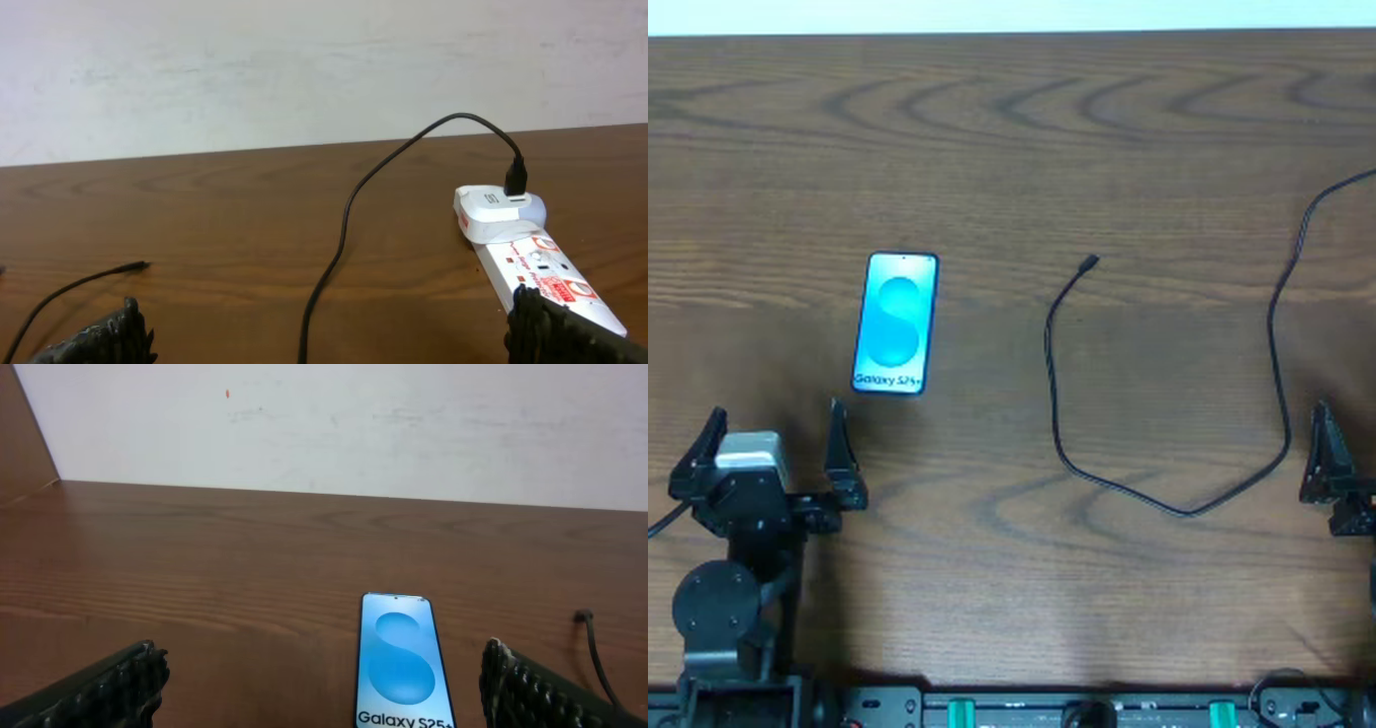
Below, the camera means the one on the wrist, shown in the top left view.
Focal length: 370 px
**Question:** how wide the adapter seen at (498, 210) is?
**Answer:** Something like 5.1 centimetres.

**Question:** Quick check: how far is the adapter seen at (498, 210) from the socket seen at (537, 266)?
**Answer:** They're about 5.5 centimetres apart.

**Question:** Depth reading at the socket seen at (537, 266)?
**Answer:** The socket seen at (537, 266) sits about 29.7 centimetres away.

